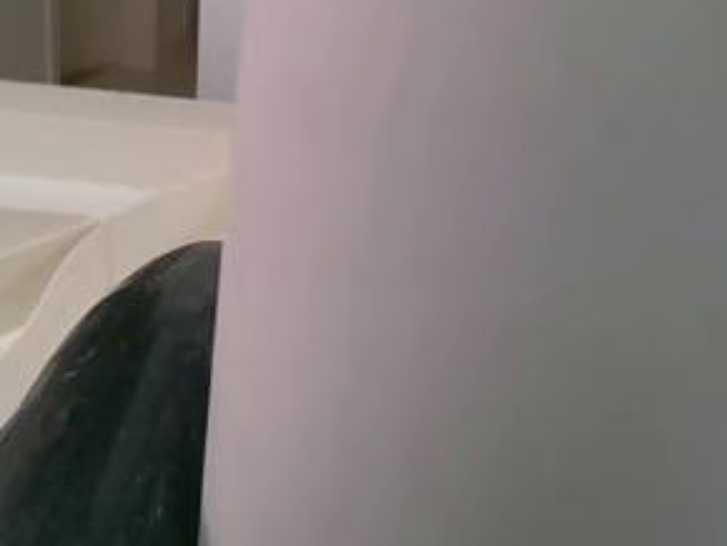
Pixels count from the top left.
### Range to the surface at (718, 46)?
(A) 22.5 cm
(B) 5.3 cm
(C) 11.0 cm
B

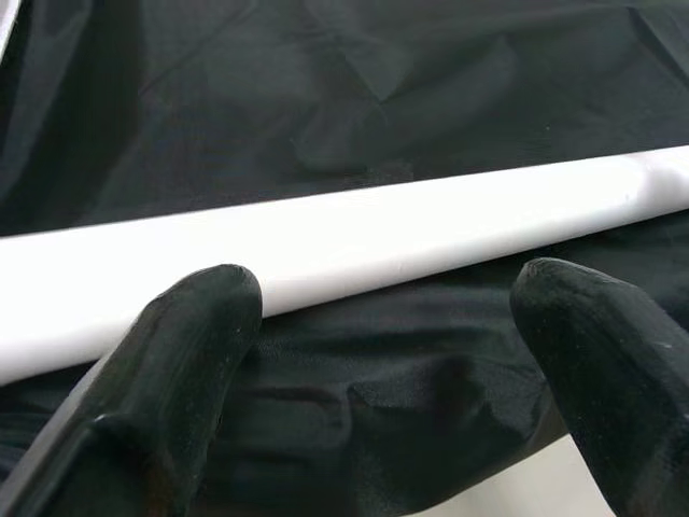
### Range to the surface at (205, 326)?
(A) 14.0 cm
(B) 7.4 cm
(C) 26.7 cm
B

